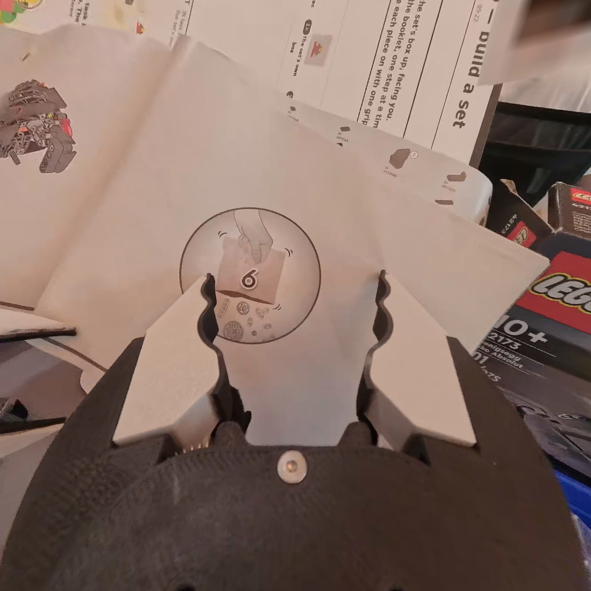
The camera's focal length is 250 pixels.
Q: Quick one: the spot at pixel column 219, row 157 nearer the lens than the spot at pixel column 582, row 497? Reply YES or NO.
A: YES
Q: Could you work out the distance between the spot at pixel column 219, row 157 and the spot at pixel column 117, row 173? Measure in centimeters. Round it.
A: 6
Q: Guess how far the spot at pixel column 65, row 346 is from the lens. Measure in centimeters. Round it.
A: 13
Q: Where along the depth axis is the spot at pixel column 318, row 25, counting from the camera? Measure in centimeters. Round it.
A: 16
Q: How far is the spot at pixel column 114, row 391 to the spot at pixel column 65, row 346? Measure in centimeters. Round it.
A: 10
Q: Which is more close to camera, the spot at pixel column 114, row 391 or the spot at pixel column 117, row 173?
A: spot at pixel column 114, row 391
Q: need distance the spot at pixel column 582, row 497 to the spot at pixel column 318, row 25
Measure in centimeters. Round it.
A: 38
Q: depth from camera for the spot at pixel column 432, row 112
Measure in centimeters. Round it.
A: 14
